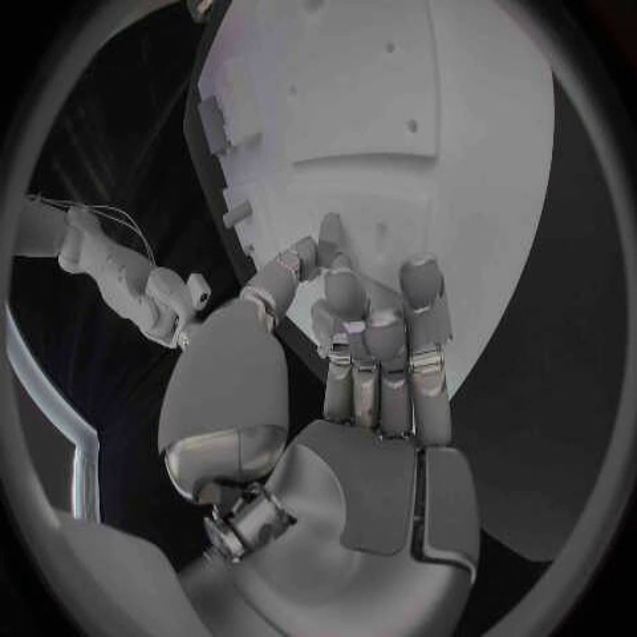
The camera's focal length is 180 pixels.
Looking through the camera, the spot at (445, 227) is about 3 inches away.
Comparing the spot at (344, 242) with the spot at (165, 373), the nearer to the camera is the spot at (344, 242).
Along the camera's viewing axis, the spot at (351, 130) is 3 inches out.
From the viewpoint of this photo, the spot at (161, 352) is 48 inches away.
